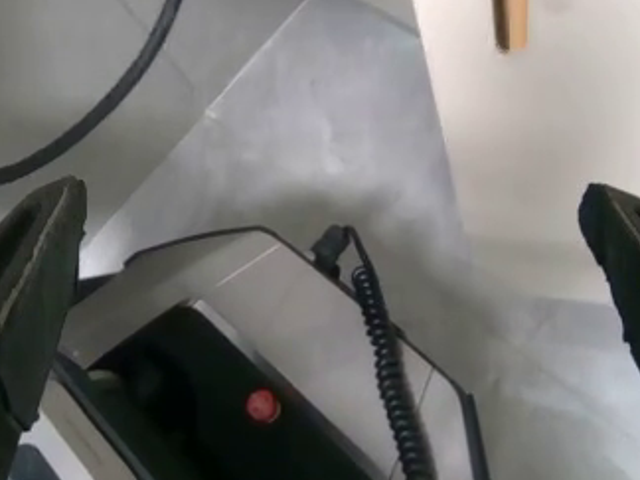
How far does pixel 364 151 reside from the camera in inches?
33.64

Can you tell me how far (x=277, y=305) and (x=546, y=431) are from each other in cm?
32.2

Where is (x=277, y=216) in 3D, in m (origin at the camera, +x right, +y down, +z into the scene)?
(-0.059, -0.033, 0.878)

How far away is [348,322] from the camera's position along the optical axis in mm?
727

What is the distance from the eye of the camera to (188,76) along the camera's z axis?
934 millimetres

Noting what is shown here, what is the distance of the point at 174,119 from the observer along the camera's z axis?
3.267ft

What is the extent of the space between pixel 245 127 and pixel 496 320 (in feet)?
1.427

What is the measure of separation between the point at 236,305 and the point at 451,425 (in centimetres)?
26.9

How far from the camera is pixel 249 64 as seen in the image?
3.130ft

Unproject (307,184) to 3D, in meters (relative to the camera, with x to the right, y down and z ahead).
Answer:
(-0.019, -0.075, 0.872)

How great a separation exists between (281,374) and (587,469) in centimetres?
33.6

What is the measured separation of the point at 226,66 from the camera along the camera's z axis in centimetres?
95.1

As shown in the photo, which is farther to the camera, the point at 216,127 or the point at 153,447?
the point at 216,127

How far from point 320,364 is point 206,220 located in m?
0.310

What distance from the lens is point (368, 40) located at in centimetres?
89.1

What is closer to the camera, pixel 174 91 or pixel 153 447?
pixel 153 447

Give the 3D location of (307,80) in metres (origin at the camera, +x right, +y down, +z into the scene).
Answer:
(-0.019, -0.226, 0.907)

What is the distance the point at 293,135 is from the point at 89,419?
0.493 meters

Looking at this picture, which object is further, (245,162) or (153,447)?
(245,162)

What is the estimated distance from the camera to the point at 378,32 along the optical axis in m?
0.890

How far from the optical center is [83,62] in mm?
901
